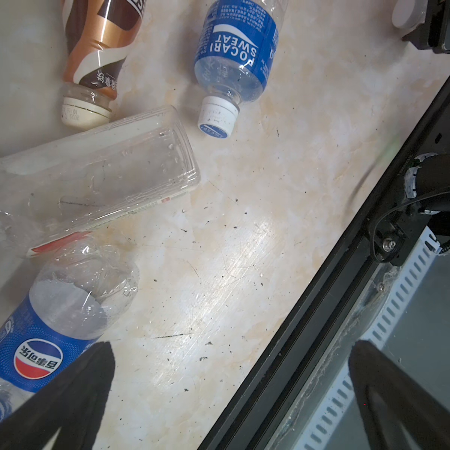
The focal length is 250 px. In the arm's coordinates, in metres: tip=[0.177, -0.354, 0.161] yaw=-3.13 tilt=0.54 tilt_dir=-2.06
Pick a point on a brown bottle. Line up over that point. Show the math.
Brown bottle: pixel (99, 51)
Spot straight below the gripper: (183, 272)
Error right in the picture ~ -0.063 m
Error up in the picture ~ 0.162 m
Picture right, in the arm's axes = (cos(yaw), sin(yaw)) = (cos(-3.13), sin(-3.13)) = (-1.000, -0.012)
Picture up, in the arm's axes = (-sin(yaw), cos(yaw)) = (0.012, -1.000)
Move = error right * picture right + error up * picture up = -0.063 * (-1.000, -0.012) + 0.162 * (0.012, -1.000) = (0.065, -0.161) m
Goal = tip + move = (0.177, -0.354) + (0.065, -0.161) = (0.242, -0.515) m
Distance to move = sqrt(0.065**2 + (-0.161)**2) = 0.174 m
Already lined up (within 0.02 m)? 0.174 >= 0.02, so no
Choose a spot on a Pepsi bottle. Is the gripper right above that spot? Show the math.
Pepsi bottle: pixel (44, 342)
Spot straight below the gripper: (183, 272)
Error right in the picture ~ -0.092 m
Error up in the picture ~ -0.023 m
Picture right, in the arm's axes = (cos(yaw), sin(yaw)) = (cos(-3.13), sin(-3.13)) = (-1.000, -0.012)
Picture up, in the arm's axes = (-sin(yaw), cos(yaw)) = (0.012, -1.000)
Move = error right * picture right + error up * picture up = -0.092 * (-1.000, -0.012) + (-0.023) * (0.012, -1.000) = (0.092, 0.024) m
Goal = tip + move = (0.177, -0.354) + (0.092, 0.024) = (0.269, -0.330) m
Distance to move = sqrt(0.092**2 + 0.024**2) = 0.095 m
Lined up (within 0.02 m)? 0.095 >= 0.02, so no
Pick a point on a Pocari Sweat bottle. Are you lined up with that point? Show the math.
Pocari Sweat bottle: pixel (236, 51)
Spot straight below the gripper: (183, 272)
Error right in the picture ~ 0.033 m
Error up in the picture ~ 0.165 m
Picture right, in the arm's axes = (cos(yaw), sin(yaw)) = (cos(-3.13), sin(-3.13)) = (-1.000, -0.012)
Picture up, in the arm's axes = (-sin(yaw), cos(yaw)) = (0.012, -1.000)
Move = error right * picture right + error up * picture up = 0.033 * (-1.000, -0.012) + 0.165 * (0.012, -1.000) = (-0.031, -0.165) m
Goal = tip + move = (0.177, -0.354) + (-0.031, -0.165) = (0.146, -0.519) m
Distance to move = sqrt((-0.031)**2 + (-0.165)**2) = 0.168 m
Lined up (within 0.02 m)? 0.168 >= 0.02, so no
